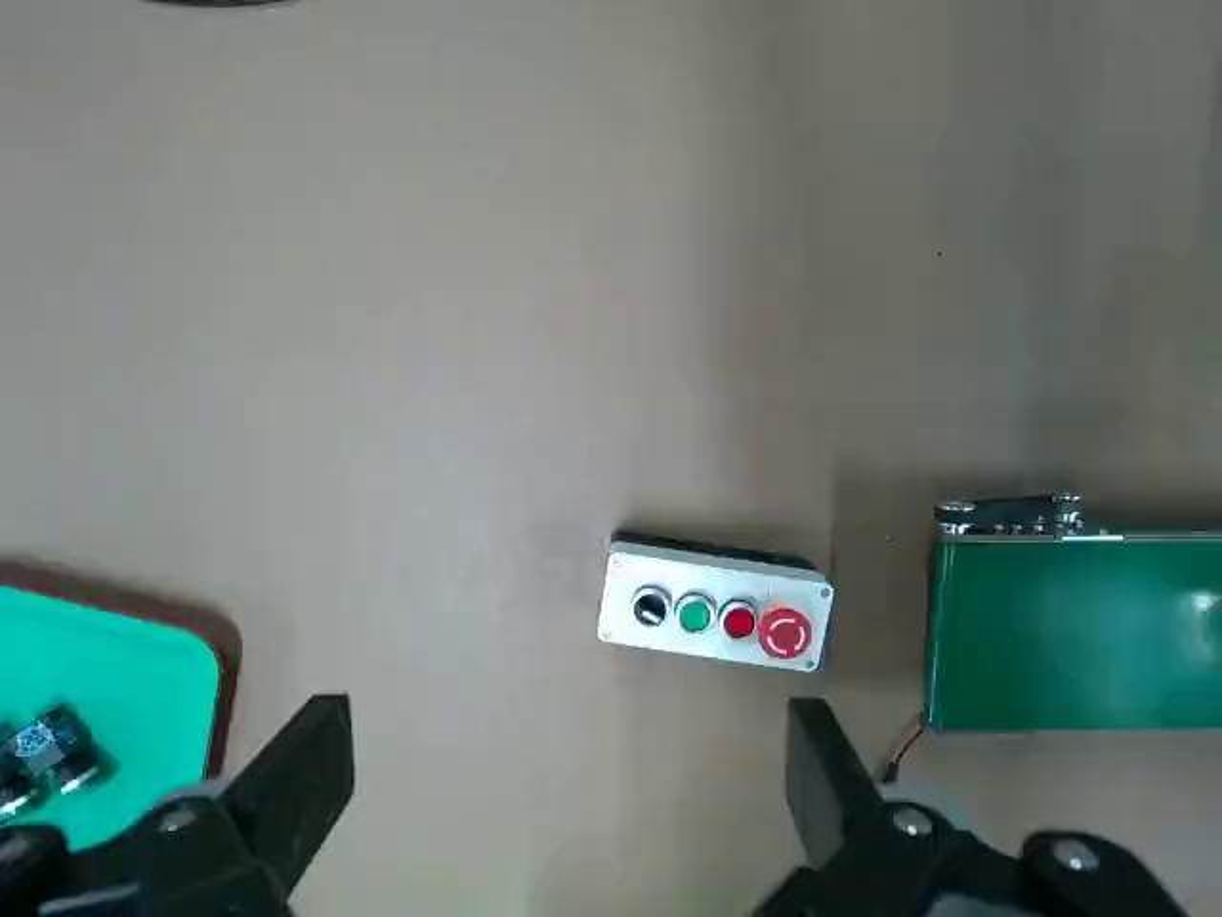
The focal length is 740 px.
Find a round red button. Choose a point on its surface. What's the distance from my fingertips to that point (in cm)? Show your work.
Where the fingertips would meet: at (575, 709), depth ≈ 15.6 cm
Round red button: at (783, 629), depth ≈ 53.7 cm
Ahead = object depth − fingertip depth = 53.7 − 15.6 = 38.1 cm
Right of the fingertips ≈ 13.1 cm
Down from the fingertips ≈ 6.6 cm
Total distance = √(ahead² + right² + down²) = √(38.1² + 13.1² + 6.6²) = 40.8 cm
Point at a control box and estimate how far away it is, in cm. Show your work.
Location: (676, 597)
Opposite edges: (603, 586), (828, 618)
Size in the image = √((828 − 603)² + (618 − 586)²) = 227 px
True size ≈ 17.1 cm
Depth = focal length × true size / size in the image = 740 × 17.1 / 227 = 55.7 cm
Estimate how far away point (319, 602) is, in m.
0.63
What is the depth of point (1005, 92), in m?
0.55
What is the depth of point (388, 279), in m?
0.58
